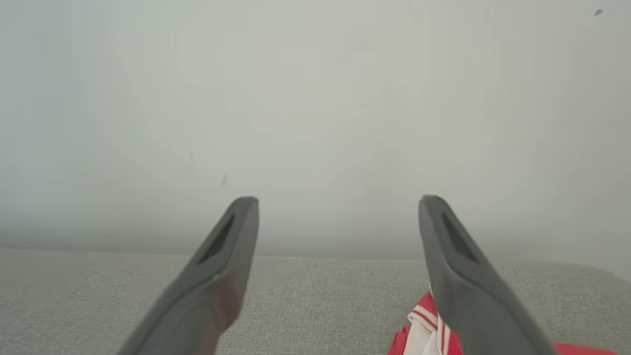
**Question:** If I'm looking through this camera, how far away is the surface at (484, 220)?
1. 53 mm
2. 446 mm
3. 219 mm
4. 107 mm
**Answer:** 2.

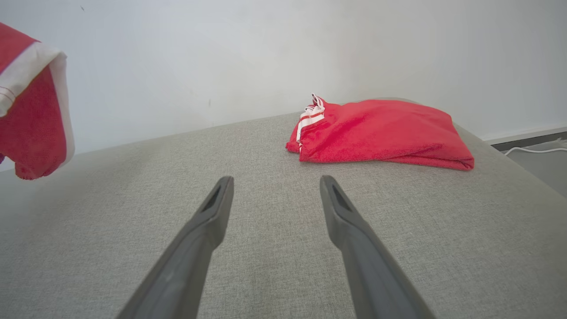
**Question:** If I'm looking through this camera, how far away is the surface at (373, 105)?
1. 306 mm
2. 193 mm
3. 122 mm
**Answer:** 1.

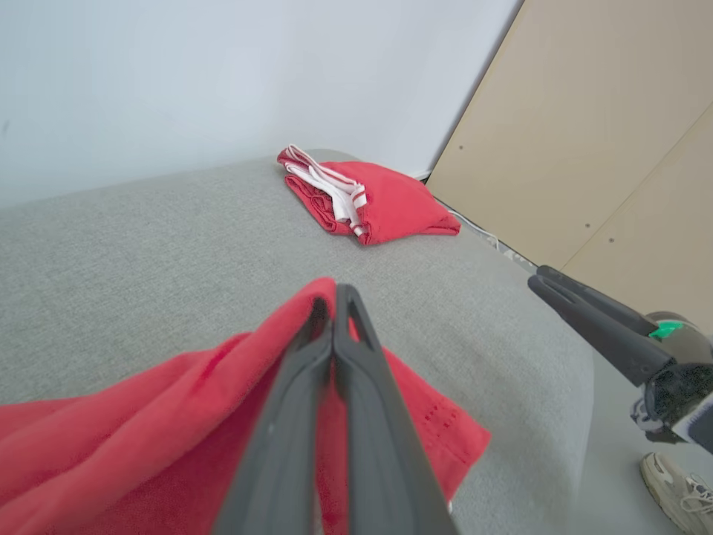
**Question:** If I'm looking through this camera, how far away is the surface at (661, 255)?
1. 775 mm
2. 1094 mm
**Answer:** 2.

